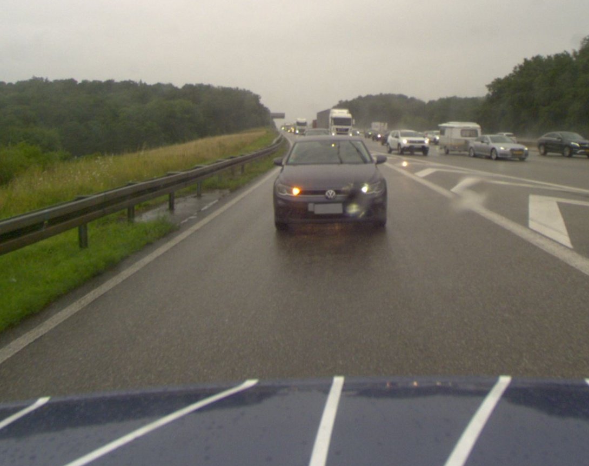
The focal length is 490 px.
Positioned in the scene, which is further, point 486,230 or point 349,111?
point 349,111

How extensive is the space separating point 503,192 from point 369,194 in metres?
5.70

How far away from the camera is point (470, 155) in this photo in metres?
28.7

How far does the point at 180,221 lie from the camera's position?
9642 millimetres

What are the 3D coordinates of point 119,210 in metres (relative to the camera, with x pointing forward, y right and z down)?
(7.22, -2.39, -0.37)

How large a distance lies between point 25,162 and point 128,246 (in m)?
19.2

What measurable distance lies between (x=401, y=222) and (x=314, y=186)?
227 centimetres

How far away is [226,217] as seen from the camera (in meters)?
10.0

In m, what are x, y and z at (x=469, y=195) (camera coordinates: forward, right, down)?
(11.45, 4.22, -0.88)

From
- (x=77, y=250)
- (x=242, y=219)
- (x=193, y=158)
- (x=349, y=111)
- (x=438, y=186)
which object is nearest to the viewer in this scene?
(x=77, y=250)

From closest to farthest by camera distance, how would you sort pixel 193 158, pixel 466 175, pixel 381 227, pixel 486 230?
pixel 486 230
pixel 381 227
pixel 466 175
pixel 193 158

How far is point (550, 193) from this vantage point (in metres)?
11.5

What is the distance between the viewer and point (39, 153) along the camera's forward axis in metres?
25.6

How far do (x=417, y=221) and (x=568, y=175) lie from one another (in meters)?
10.9

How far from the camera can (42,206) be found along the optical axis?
1168cm

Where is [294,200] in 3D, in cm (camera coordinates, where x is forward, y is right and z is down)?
(730, 4, -50)

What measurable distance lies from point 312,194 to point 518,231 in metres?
3.29

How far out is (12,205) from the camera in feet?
37.7

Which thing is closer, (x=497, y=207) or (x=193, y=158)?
(x=497, y=207)

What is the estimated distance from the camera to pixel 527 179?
1546 cm

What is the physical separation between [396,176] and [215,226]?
9.16m

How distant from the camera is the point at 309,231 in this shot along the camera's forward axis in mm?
7012

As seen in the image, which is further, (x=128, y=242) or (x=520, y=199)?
(x=520, y=199)
